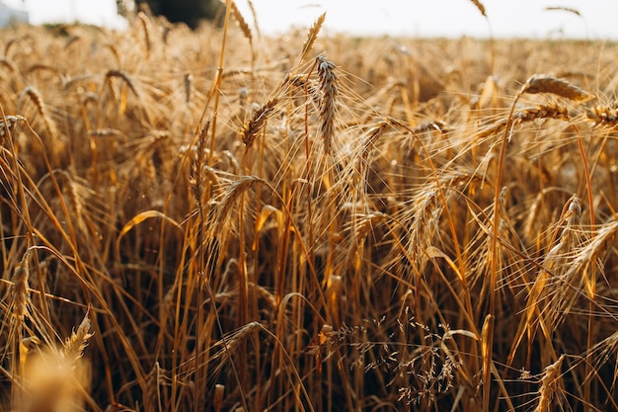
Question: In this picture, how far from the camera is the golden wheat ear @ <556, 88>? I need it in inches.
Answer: Depth: 33 in.

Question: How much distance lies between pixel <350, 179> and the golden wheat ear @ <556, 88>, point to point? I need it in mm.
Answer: Estimated: 217 mm.

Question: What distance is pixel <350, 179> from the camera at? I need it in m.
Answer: It's 0.91 m away.

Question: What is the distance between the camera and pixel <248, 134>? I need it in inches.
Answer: About 36 in.

